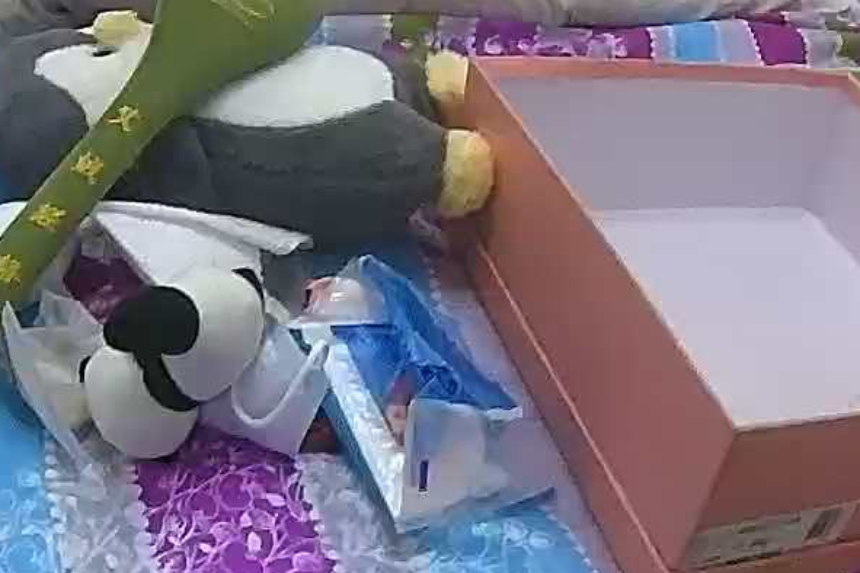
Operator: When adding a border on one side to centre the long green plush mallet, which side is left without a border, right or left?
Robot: right
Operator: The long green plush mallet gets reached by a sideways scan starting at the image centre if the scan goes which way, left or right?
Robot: left
